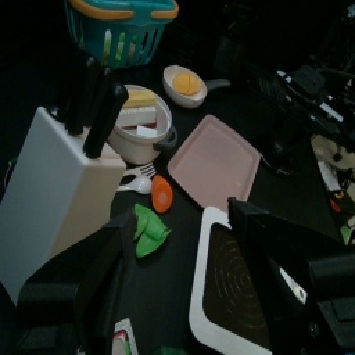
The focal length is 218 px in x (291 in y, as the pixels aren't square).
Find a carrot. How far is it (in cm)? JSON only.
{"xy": [161, 194], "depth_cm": 37.7}
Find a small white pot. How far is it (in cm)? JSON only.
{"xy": [133, 148], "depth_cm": 39.7}
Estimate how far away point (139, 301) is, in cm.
29.3
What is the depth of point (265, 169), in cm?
54.0
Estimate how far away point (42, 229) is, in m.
0.217
